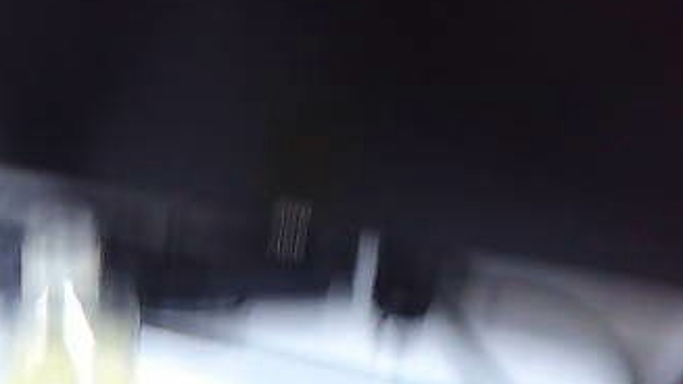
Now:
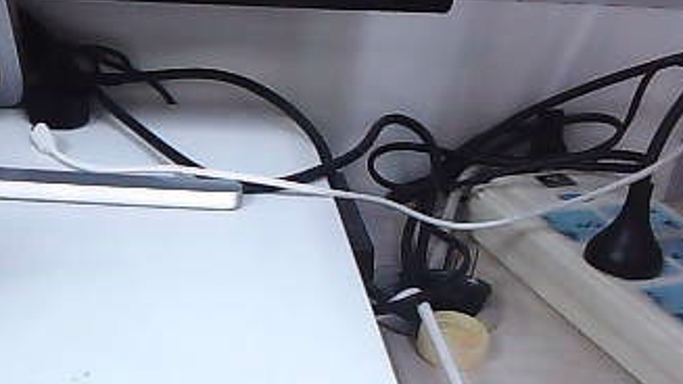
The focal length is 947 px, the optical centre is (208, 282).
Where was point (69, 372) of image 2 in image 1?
out of view
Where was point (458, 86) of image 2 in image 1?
out of view
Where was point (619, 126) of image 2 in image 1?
out of view
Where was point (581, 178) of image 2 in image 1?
out of view
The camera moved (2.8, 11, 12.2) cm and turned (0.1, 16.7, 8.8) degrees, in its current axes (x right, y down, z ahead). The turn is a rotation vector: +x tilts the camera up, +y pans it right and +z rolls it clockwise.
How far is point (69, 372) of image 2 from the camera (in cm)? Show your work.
Match in image 1: out of view, so can't triangulate
Depth by eye ≈ 32.9 cm
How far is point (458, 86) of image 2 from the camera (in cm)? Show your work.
Match in image 1: out of view, so can't triangulate
Depth by eye ≈ 59.6 cm
